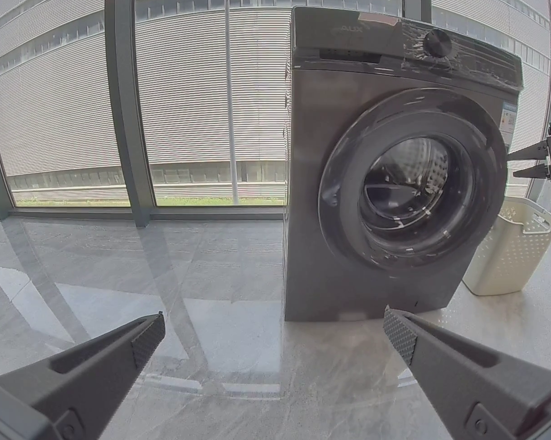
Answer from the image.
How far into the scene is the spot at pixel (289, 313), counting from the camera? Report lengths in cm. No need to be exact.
Approximately 70 cm.
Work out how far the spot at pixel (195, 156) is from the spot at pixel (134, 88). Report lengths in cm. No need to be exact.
About 50 cm, straight-line.
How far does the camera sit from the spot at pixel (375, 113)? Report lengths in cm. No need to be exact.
Its depth is about 42 cm.
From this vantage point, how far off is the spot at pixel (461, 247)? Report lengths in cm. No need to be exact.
58 cm or so.
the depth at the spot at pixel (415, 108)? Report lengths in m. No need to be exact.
Estimated at 0.41 m.
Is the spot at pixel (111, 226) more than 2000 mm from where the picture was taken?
No.
